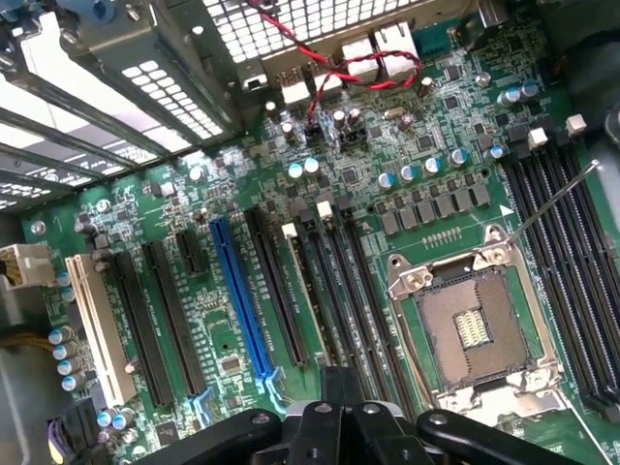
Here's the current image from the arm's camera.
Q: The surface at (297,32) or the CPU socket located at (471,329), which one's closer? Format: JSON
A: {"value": "surface at (297,32)"}
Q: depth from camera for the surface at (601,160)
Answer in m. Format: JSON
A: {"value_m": 0.205}
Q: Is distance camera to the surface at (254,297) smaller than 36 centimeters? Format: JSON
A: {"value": true}
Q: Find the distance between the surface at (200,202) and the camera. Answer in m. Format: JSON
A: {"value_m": 0.221}
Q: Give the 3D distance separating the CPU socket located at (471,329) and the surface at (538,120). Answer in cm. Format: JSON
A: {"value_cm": 12.1}
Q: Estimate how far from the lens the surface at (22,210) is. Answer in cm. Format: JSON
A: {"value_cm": 22.4}
